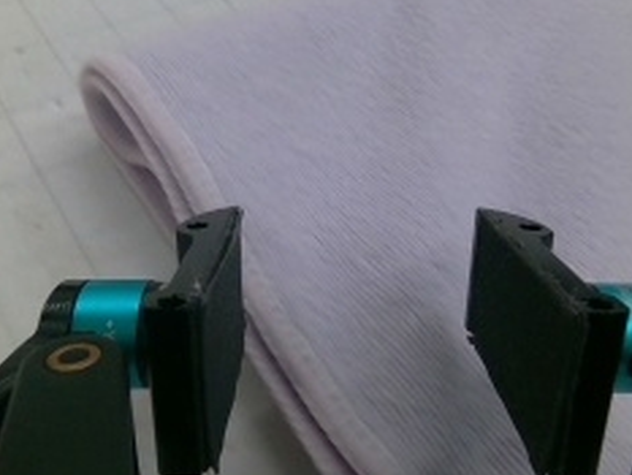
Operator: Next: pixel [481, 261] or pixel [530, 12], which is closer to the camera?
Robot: Pixel [481, 261].
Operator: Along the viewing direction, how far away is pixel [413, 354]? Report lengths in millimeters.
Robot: 103 mm.
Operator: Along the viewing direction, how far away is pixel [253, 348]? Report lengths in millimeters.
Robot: 99 mm.
